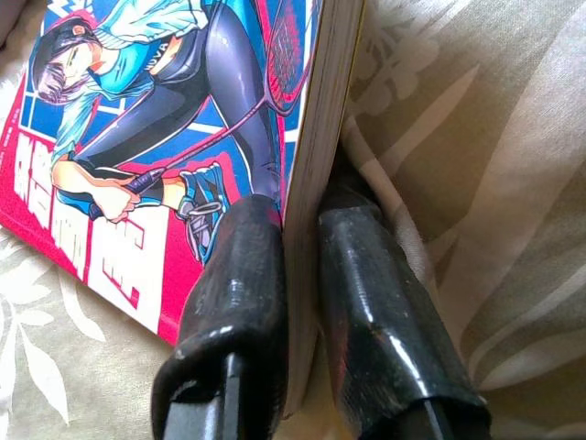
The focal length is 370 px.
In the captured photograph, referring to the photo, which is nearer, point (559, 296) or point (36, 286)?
point (559, 296)

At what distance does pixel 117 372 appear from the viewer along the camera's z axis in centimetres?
13.7

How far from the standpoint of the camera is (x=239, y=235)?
0.07 meters

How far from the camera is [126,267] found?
136mm

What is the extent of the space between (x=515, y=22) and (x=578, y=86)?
2.4 centimetres

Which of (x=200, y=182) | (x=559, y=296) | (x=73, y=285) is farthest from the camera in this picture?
(x=73, y=285)

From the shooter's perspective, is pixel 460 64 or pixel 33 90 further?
pixel 33 90

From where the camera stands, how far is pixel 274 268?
0.06 m

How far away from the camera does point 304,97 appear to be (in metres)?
0.08

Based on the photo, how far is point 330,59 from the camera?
8.5 centimetres

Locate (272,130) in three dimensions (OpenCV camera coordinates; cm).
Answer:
(-0.5, -2.3, 10.0)

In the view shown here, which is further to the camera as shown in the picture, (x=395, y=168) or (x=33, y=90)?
(x=33, y=90)

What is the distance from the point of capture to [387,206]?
0.296 feet

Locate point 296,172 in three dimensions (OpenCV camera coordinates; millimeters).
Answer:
(1, -10, 81)

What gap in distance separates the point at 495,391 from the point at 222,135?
0.10 m

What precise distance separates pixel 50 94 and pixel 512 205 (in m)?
0.21

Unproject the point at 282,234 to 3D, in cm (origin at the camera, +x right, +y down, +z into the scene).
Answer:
(-0.1, 0.4, 7.9)

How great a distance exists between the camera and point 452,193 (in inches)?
3.56

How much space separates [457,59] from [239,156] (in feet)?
0.22

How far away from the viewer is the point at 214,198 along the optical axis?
0.12m

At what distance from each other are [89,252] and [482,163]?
145mm

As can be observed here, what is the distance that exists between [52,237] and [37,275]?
0.068 ft

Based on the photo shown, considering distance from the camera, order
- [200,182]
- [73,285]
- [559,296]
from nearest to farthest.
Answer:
[559,296] → [200,182] → [73,285]
